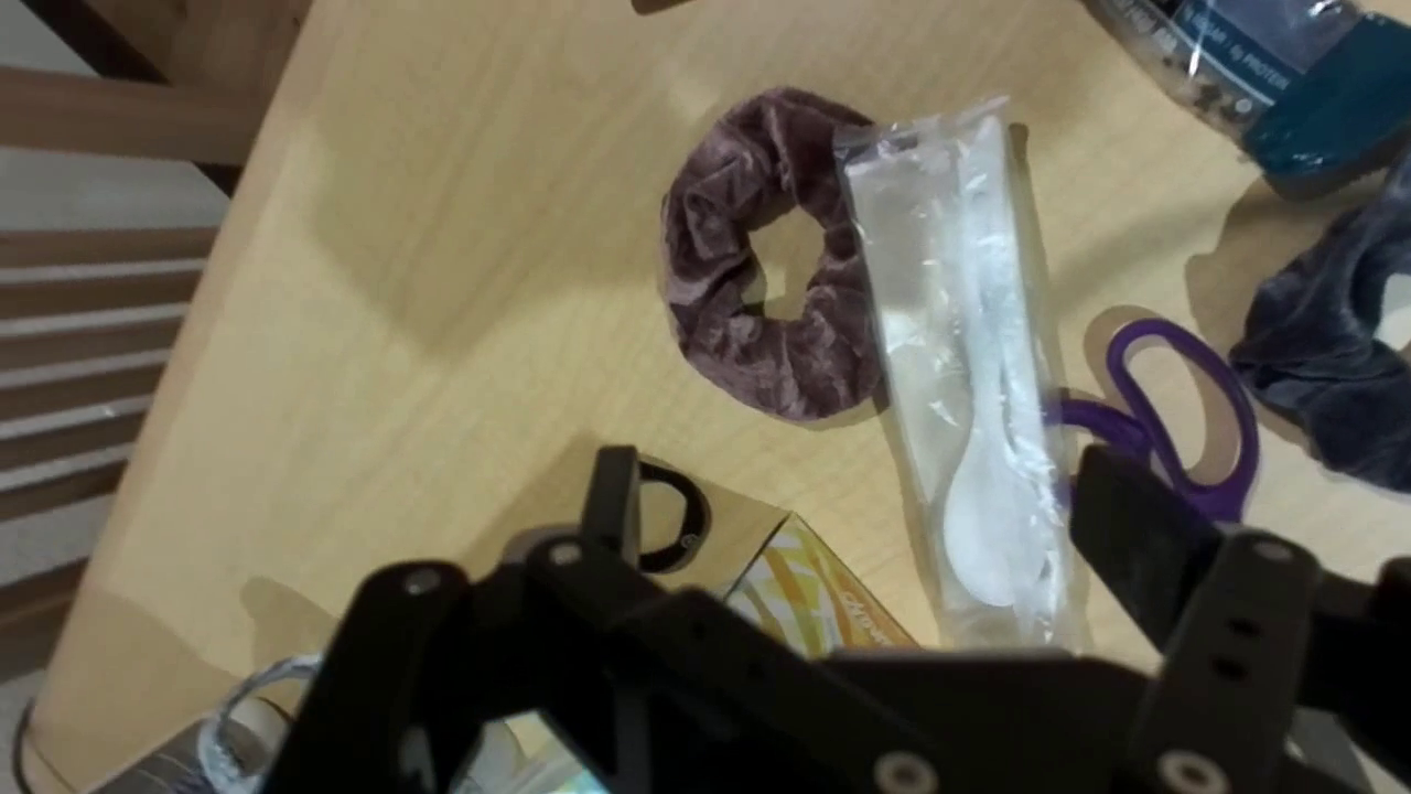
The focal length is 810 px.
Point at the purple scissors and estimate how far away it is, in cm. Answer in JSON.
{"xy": [1133, 433], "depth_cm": 26.0}
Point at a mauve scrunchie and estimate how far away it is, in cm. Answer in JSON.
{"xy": [796, 367], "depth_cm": 28.2}
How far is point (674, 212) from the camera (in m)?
0.290
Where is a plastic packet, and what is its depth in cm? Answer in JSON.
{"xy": [928, 172], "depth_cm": 24.9}
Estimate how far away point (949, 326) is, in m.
0.260
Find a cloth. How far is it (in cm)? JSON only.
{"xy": [1310, 360], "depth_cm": 22.7}
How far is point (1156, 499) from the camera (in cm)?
13.5
